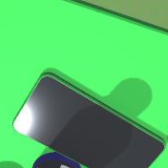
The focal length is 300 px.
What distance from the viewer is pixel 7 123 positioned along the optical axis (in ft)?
1.00

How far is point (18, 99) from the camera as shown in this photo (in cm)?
29.4

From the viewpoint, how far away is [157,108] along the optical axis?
0.29m

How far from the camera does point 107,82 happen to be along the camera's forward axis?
0.929ft
